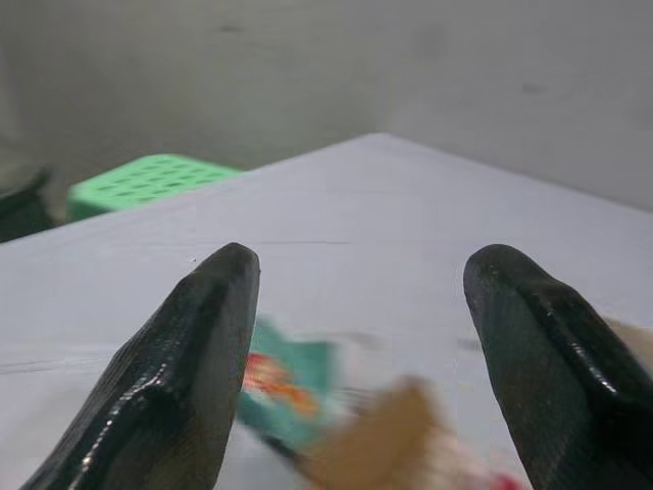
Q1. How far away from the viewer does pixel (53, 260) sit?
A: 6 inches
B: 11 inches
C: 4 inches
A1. B: 11 inches

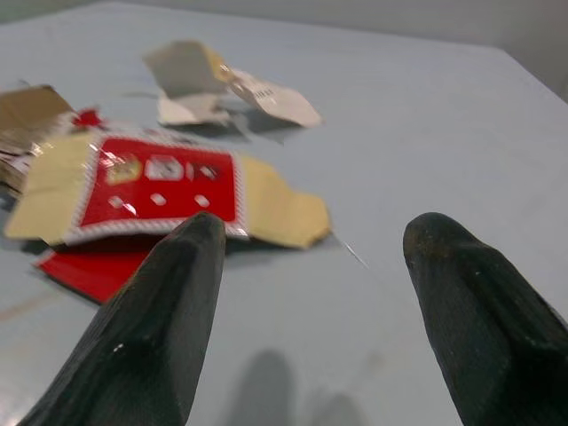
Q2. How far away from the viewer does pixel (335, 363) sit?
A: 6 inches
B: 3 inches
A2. A: 6 inches

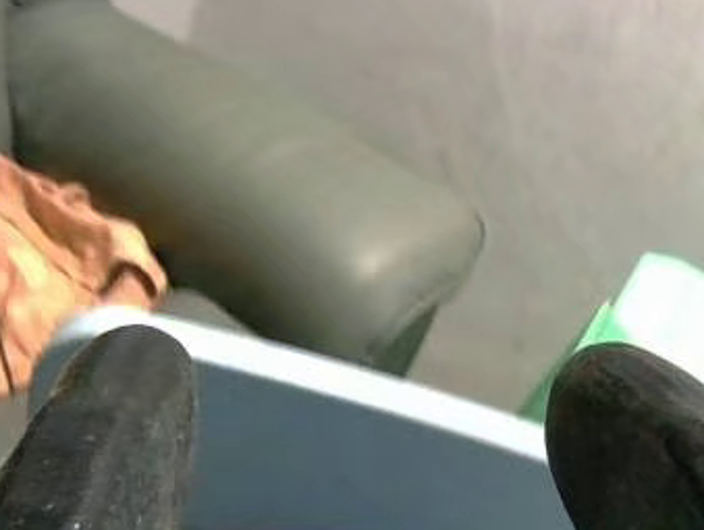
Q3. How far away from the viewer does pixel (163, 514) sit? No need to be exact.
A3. 3 inches

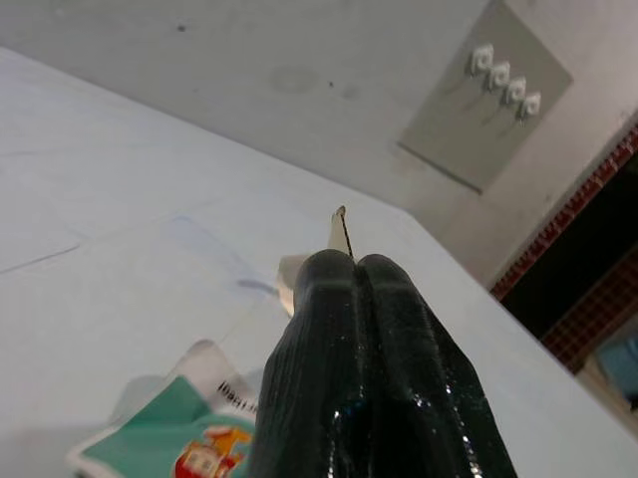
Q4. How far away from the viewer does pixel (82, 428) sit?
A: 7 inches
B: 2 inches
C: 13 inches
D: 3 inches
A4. A: 7 inches

